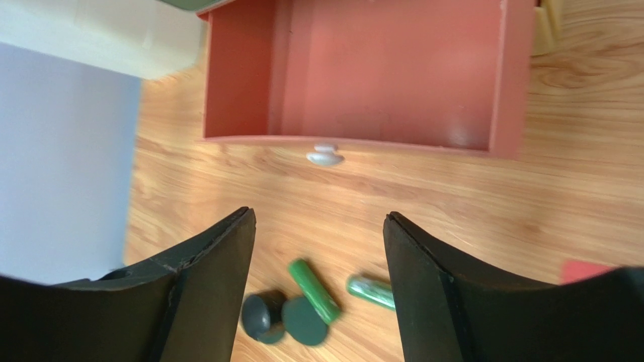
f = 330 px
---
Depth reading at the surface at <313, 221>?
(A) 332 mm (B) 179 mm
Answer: A
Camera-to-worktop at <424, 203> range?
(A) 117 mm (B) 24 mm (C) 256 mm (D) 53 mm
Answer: C
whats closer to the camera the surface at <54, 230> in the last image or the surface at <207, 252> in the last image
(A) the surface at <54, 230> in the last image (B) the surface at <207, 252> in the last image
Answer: B
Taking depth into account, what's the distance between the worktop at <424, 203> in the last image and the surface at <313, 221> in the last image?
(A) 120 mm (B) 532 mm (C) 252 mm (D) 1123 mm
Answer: A
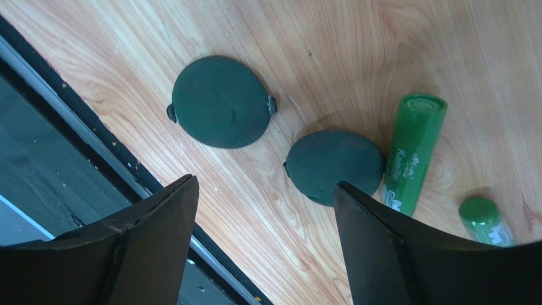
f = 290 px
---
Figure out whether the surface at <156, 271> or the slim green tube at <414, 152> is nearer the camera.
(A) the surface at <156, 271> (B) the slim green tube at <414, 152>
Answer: A
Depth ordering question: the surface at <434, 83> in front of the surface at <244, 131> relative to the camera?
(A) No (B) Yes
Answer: B
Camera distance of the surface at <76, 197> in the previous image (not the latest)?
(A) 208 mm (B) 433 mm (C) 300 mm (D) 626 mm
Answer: D
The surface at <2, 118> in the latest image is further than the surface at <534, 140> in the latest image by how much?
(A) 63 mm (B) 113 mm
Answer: A
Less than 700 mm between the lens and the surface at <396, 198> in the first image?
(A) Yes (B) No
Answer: A
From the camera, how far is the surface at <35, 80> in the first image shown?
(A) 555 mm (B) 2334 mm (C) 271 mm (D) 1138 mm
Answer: A
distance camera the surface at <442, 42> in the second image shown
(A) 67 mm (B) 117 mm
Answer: B
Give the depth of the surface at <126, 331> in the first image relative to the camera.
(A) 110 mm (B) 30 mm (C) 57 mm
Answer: C
